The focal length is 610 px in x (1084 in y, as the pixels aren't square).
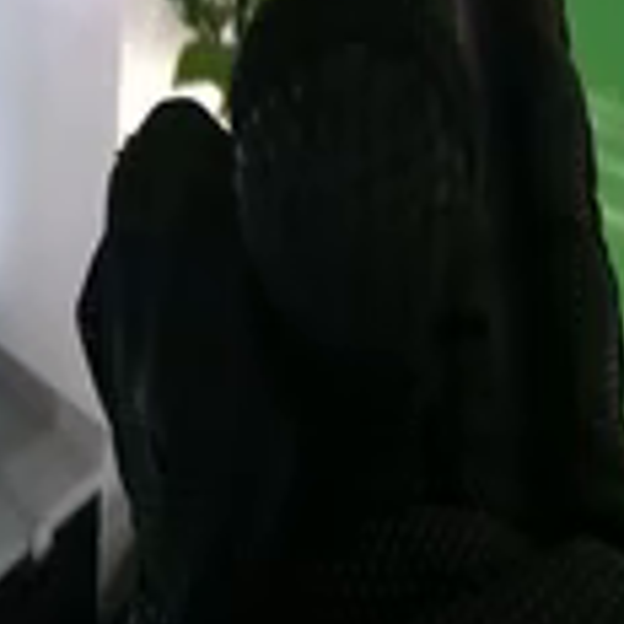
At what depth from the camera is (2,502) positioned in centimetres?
285.4

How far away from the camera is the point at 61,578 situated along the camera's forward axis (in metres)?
2.891

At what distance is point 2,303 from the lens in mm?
3160

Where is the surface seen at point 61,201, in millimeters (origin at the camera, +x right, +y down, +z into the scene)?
(-1105, -289, 2922)

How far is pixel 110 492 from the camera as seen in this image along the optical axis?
295.9 centimetres

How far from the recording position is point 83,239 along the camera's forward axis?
2.905 m

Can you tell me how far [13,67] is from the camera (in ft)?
9.579

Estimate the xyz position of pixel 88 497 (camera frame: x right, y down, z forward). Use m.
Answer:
(-0.963, 0.450, 2.918)

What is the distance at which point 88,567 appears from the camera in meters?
2.968

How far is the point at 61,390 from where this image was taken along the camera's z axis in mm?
3083

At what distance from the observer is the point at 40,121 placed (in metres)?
2.903

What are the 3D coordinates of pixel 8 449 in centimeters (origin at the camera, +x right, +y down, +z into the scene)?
(-133.5, 33.3, 300.1)
